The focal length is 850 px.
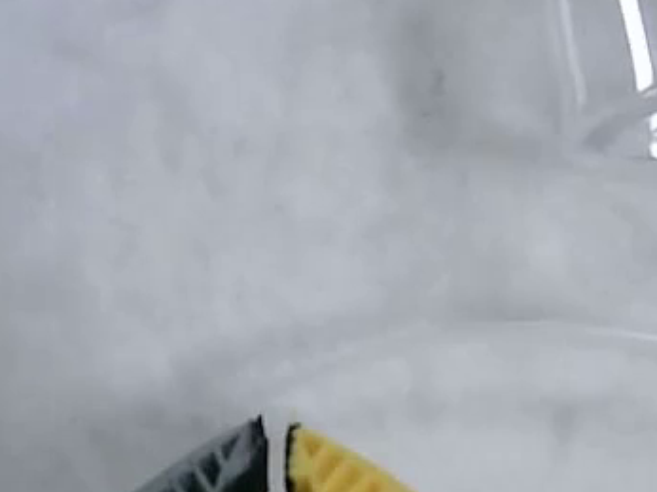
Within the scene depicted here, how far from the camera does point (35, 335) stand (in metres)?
0.16

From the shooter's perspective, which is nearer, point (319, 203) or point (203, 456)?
point (203, 456)

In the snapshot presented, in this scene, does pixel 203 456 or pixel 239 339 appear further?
pixel 239 339

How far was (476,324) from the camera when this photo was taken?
14.5 cm

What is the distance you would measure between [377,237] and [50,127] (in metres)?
0.07

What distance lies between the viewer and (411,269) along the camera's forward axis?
148 mm

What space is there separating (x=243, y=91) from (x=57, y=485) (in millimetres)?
79

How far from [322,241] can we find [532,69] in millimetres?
47

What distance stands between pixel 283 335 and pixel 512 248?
42mm

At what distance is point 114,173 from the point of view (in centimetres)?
16.1

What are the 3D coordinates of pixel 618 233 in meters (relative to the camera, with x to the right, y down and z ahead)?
(0.049, -0.002, 0.144)

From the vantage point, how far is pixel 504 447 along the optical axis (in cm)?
13.9

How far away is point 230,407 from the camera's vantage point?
14.8cm

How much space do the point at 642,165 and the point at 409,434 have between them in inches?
2.37

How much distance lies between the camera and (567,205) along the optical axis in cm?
14.7

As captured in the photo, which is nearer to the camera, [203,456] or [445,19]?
[203,456]

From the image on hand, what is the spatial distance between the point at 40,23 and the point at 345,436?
3.88 inches

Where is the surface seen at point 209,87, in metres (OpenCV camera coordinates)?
(-0.022, -0.029, 0.162)

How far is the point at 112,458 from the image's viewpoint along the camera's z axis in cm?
14.9

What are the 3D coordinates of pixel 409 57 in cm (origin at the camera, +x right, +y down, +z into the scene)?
(1.5, -3.4, 15.7)

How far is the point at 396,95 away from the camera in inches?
6.13
